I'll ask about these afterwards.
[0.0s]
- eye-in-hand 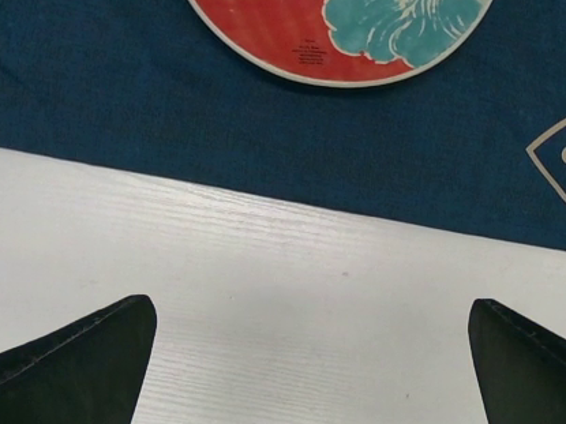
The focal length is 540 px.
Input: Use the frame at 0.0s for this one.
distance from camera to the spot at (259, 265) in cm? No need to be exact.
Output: Roughly 34 cm from the viewpoint.
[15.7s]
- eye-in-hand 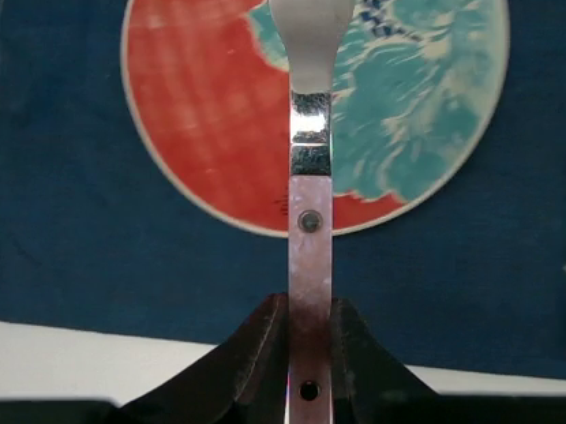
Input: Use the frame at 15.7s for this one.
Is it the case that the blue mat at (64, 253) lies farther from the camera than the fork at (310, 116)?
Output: yes
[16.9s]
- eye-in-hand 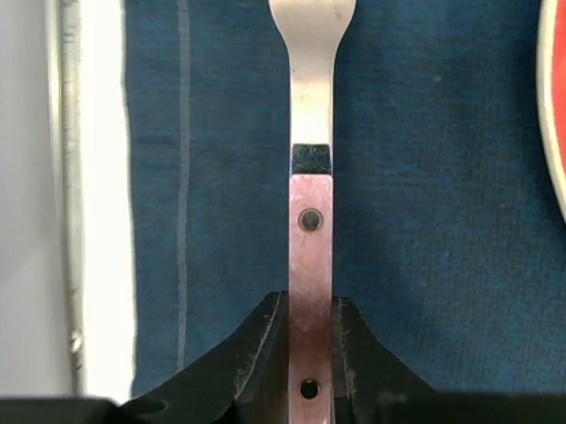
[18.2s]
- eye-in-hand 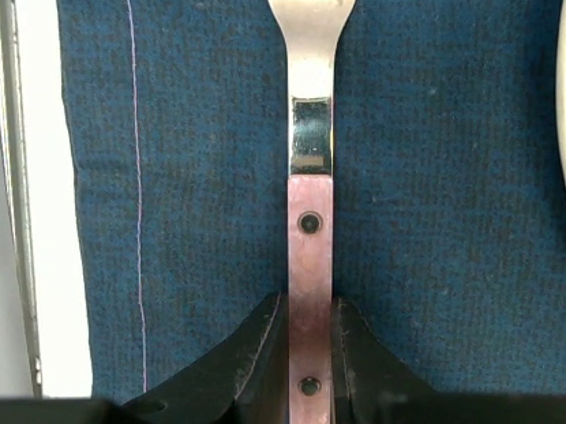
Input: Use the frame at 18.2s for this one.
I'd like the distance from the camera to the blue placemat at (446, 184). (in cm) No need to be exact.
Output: Around 13 cm.
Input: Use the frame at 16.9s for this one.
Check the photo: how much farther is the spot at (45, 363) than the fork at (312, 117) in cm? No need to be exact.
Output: Something like 7 cm.
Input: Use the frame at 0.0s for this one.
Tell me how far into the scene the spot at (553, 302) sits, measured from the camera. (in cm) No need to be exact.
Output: I'd say 35 cm.
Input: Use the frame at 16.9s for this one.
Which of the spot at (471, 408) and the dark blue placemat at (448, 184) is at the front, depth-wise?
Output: The spot at (471, 408), I think.
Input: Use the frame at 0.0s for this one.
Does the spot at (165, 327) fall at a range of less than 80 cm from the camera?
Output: yes
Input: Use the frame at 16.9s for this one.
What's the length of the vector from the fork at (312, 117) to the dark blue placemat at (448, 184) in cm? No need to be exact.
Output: Around 5 cm.
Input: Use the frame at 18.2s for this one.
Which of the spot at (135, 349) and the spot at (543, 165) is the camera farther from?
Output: That would be the spot at (135, 349).
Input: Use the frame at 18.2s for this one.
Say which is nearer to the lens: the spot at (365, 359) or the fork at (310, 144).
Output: That's the spot at (365, 359).
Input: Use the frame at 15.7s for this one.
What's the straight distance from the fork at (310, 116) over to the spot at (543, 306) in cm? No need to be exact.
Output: Approximately 21 cm.
